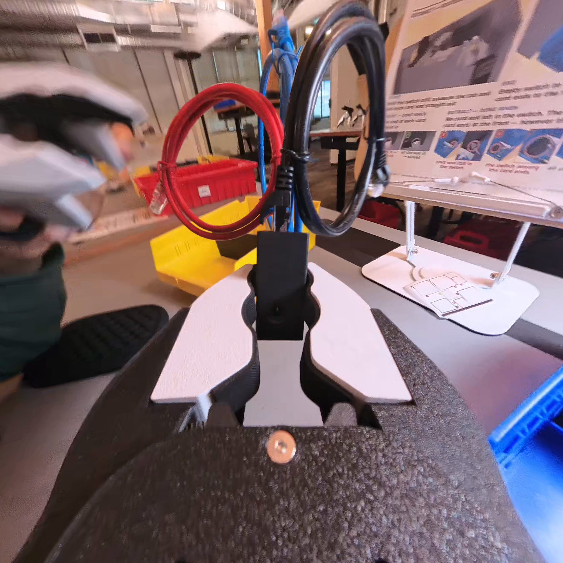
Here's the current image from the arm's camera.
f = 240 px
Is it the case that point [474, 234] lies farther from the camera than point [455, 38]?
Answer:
Yes.
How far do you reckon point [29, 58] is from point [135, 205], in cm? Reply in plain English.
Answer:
roughly 633.0 centimetres
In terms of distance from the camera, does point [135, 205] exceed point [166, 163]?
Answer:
Yes.
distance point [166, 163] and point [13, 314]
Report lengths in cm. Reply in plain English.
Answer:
Just about 23.5 centimetres.
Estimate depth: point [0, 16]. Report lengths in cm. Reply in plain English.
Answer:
350.5 centimetres.
